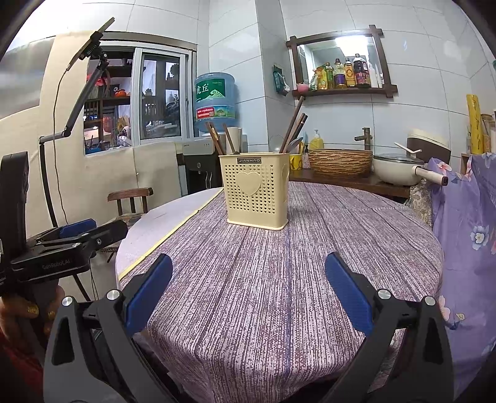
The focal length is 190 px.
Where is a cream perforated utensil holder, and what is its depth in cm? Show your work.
Pixel: (255, 179)
Endpoints: (254, 152), (254, 226)
Size in pixels = 226 - 152 = 74 px
Physical size: about 15.6 cm
Depth = focal length * physical size / size in pixels = 190 * 15.6 / 74 = 40.1 cm
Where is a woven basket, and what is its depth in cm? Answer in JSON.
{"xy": [334, 162], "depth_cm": 85.7}
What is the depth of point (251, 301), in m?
0.202
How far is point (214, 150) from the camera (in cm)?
99.5
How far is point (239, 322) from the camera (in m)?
0.171
